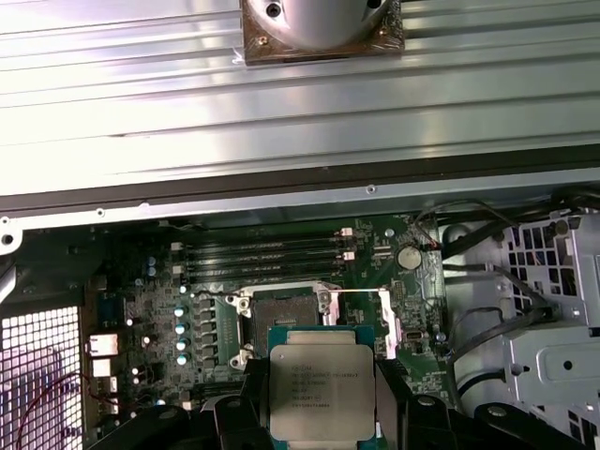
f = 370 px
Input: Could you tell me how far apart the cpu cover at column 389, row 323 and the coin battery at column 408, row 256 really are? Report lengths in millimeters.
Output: approx 61 millimeters
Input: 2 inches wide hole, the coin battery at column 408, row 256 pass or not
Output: yep
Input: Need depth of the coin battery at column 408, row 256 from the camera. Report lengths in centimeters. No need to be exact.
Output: About 32 centimeters.
